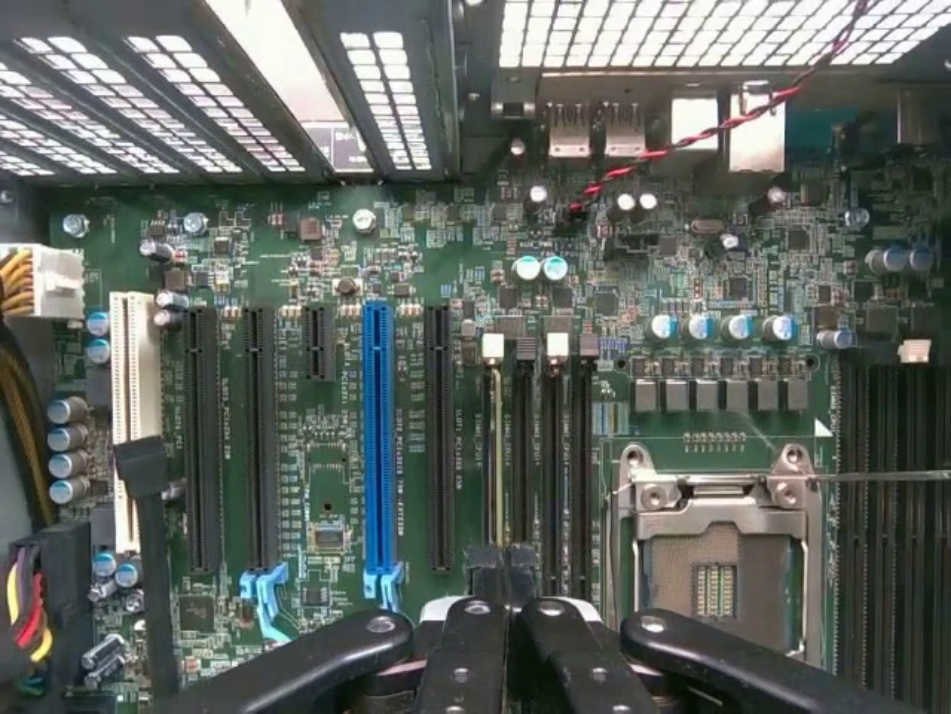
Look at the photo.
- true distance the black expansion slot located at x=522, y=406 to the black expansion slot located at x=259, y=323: 92 millimeters
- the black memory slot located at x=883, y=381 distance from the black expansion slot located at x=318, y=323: 194 millimeters
